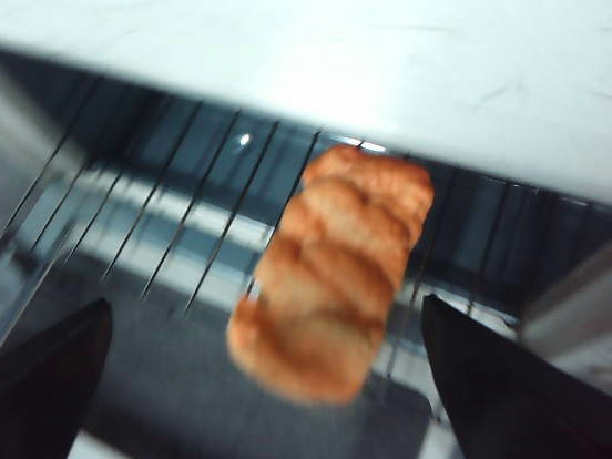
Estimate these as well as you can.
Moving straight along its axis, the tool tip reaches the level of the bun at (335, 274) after 5.2cm.
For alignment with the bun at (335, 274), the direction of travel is right.
